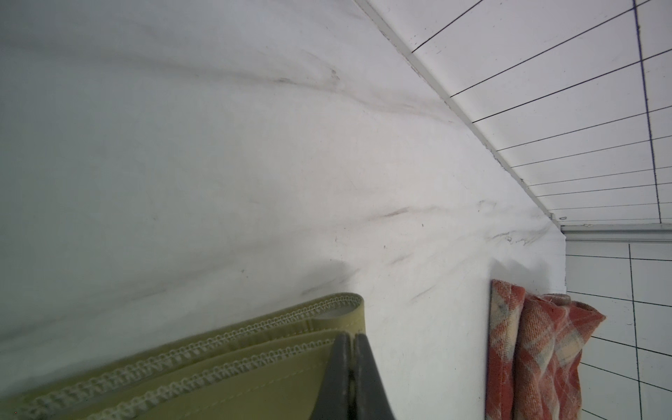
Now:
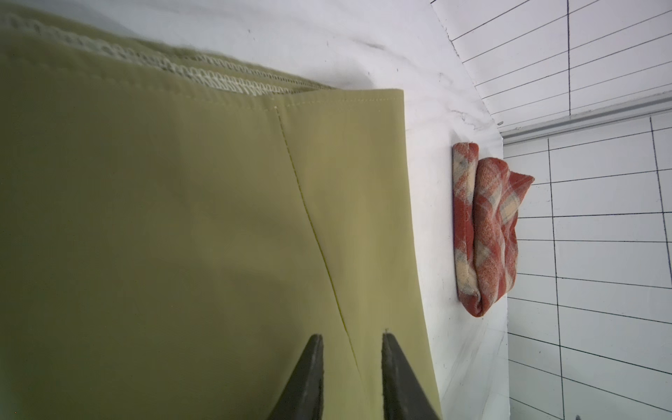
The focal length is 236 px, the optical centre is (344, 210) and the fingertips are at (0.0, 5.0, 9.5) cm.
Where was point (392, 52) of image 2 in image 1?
[418, 208]
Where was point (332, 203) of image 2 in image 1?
out of view
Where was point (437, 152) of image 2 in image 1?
[469, 297]
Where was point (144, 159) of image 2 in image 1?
out of view
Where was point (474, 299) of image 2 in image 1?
out of view
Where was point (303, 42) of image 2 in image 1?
[304, 254]
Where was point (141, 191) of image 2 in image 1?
out of view
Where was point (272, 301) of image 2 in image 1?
out of view
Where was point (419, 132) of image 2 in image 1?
[445, 284]
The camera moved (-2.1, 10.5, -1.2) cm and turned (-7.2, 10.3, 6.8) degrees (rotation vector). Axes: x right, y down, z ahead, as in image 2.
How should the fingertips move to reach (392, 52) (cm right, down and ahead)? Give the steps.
Match in image 1: (418, 208)
Lens distortion: small, but non-square pixels can throw off triangulation
Depth by eye ≈ 21.8 cm
Right of the camera ≈ 4.4 cm
Down from the camera ≈ -13.7 cm
From the fingertips = (right, down, depth) − fingertips = (4.4, -13.7, 21.8) − (0.0, 5.0, 9.5) = (4.4, -18.7, 12.3) cm
Would closing now pinch that exact spot? no
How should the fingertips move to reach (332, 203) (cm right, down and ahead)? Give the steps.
Match in image 1: out of view, so can't triangulate
Depth by eye ≈ 13.1 cm
Right of the camera = (x − centre x) × depth ÷ focal length = (332 − 344) × 13.1 ÷ 236 = -0.7 cm
Down from the camera = (y − centre y) × depth ÷ focal length = (203 − 210) × 13.1 ÷ 236 = -0.4 cm
From the fingertips = (right, down, depth) − fingertips = (-0.7, -0.4, 13.1) − (0.0, 5.0, 9.5) = (-0.7, -5.4, 3.6) cm
Would closing now pinch that exact spot? no
